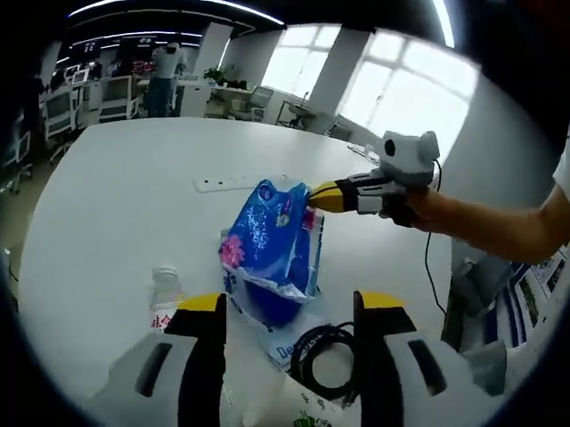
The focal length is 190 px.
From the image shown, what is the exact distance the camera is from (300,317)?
0.223 m

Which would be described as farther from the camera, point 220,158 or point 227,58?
point 227,58

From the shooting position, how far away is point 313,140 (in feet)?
3.494

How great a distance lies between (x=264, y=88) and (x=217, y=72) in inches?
38.51

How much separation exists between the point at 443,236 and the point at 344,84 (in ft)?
8.668

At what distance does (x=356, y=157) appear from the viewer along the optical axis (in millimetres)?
1206

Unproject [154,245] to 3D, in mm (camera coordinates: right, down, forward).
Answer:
(-203, 51, 225)

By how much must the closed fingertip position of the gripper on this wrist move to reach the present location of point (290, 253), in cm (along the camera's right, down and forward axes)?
(0.3, -0.8, 6.1)

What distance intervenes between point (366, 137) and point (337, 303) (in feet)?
8.550

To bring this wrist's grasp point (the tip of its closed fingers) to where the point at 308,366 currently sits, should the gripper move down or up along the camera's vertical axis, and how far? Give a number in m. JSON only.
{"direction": "down", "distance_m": 0.124}

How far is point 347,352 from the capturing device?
199 mm

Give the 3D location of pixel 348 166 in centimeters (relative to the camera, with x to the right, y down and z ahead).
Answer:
(29.7, -22.5, 89.9)

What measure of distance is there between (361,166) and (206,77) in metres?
3.260

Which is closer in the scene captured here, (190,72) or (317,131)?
(317,131)

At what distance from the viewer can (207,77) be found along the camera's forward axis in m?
2.513

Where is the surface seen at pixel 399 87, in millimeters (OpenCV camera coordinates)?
(1490, -1684, 1814)

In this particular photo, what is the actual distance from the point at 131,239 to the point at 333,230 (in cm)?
40.3

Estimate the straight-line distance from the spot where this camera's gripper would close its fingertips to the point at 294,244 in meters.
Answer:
0.070

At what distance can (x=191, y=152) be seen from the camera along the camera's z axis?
470 millimetres

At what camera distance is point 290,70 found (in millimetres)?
3134

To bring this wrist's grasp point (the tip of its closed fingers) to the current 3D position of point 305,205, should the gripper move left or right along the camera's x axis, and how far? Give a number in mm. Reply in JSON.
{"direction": "right", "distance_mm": 22}

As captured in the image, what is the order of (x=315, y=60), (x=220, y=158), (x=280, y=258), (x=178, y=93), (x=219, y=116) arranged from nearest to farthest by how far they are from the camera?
(x=280, y=258), (x=220, y=158), (x=178, y=93), (x=315, y=60), (x=219, y=116)

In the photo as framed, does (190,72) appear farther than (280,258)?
Yes

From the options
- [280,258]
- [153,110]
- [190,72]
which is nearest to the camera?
[280,258]

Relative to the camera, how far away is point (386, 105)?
2049mm

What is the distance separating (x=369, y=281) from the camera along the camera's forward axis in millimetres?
327

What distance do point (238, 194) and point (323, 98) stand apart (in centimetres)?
301.6
